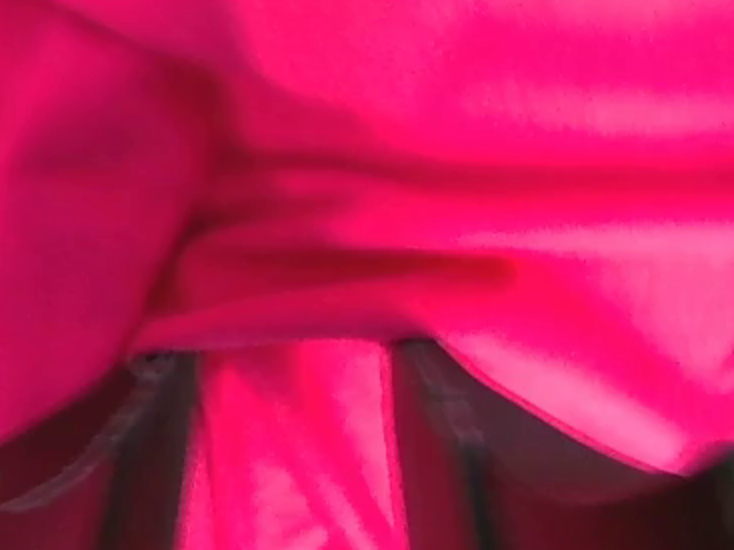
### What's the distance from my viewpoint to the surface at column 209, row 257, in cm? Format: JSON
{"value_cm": 14.2}

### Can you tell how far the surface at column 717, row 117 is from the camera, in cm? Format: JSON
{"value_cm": 14.7}

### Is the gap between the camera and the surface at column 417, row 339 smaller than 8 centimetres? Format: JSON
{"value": false}

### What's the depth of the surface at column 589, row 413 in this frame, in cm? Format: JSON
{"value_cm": 15.9}

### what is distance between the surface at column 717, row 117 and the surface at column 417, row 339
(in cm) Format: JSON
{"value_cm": 7.0}

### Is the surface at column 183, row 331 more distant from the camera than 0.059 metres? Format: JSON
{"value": true}

